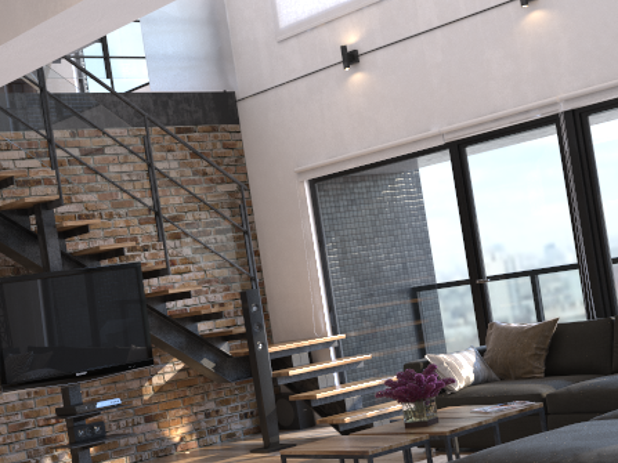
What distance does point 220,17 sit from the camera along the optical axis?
1064 centimetres

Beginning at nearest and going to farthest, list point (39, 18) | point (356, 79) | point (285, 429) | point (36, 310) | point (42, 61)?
point (39, 18), point (42, 61), point (36, 310), point (356, 79), point (285, 429)

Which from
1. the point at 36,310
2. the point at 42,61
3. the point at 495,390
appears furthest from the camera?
the point at 36,310

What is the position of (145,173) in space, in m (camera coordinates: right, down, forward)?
(-1.17, -0.42, 8.77)

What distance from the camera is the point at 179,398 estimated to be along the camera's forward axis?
9.85 m

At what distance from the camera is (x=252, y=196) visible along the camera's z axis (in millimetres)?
10656

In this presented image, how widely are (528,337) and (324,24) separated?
335 cm

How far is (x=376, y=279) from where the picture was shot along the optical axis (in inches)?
383

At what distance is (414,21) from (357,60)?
63cm

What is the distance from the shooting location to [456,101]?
891cm

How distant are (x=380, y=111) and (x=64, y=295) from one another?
287cm

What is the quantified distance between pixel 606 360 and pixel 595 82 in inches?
71.7

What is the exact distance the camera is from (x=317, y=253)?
10.1 meters

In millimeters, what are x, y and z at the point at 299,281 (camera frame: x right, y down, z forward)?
(-84, 420, 10296)

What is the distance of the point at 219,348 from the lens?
953 cm

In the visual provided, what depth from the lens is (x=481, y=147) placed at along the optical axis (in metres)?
8.88

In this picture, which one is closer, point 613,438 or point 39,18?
point 39,18

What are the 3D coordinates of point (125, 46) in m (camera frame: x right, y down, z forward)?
(-1.52, -1.53, 10.13)

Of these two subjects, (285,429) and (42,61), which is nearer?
(42,61)

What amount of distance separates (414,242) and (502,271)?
0.84 metres

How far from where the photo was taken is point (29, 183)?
30.3ft

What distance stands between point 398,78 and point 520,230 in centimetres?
153

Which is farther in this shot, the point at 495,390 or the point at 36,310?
the point at 36,310
